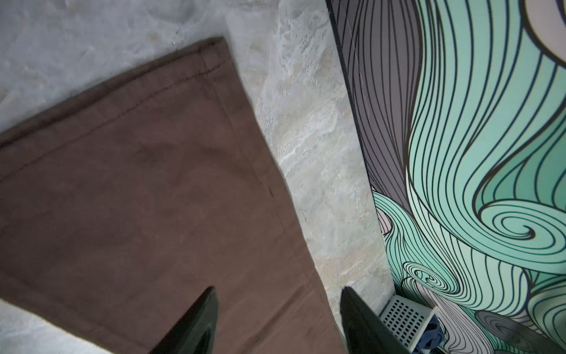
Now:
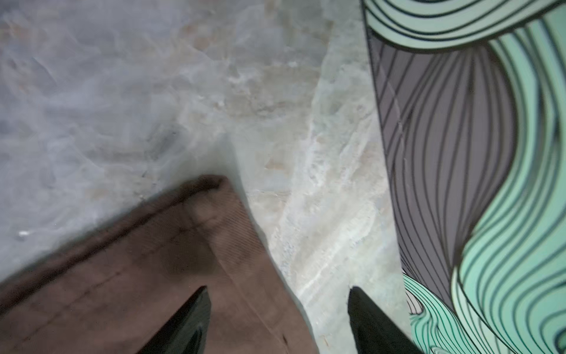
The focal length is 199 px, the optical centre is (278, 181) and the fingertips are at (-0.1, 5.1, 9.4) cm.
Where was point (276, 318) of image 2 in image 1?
[263, 169]
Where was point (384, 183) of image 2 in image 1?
[342, 89]
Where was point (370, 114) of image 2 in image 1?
[324, 25]
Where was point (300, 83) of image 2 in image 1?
out of view
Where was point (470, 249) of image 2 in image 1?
[411, 143]
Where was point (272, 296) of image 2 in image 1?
[260, 149]
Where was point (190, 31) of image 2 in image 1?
out of view
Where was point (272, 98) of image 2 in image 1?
out of view
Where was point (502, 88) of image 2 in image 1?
[410, 8]
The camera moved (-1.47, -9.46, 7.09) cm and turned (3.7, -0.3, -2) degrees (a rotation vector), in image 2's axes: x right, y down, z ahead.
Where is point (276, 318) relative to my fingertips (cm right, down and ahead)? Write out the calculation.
Match in image 1: (263, 169)
Lens distortion: small, but non-square pixels can throw off triangulation
Estimated depth ≈ 15.7 cm
Right of the camera ≈ -0.2 cm
Down from the camera ≈ 10.1 cm
From the fingertips = (right, down, depth) − fingertips = (-0.2, 10.1, 15.7) − (-0.1, 5.1, 9.4) = (-0.1, 5.0, 6.3) cm
Between the fingers? no
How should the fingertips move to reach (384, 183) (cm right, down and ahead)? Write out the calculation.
Match in image 1: (342, 89)
Lens distortion: small, but non-square pixels can throw off triangulation
Estimated depth ≈ 19.6 cm
Right of the camera = (x − centre x) × depth / focal length = (384 − 278) × 19.6 / 199 = 10.4 cm
Down from the camera = (y − centre y) × depth / focal length = (183 − 181) × 19.6 / 199 = 0.2 cm
From the fingertips = (right, down, depth) − fingertips = (10.4, 0.2, 19.6) − (-0.1, 5.1, 9.4) = (10.5, -4.9, 10.2) cm
Between the fingers? no
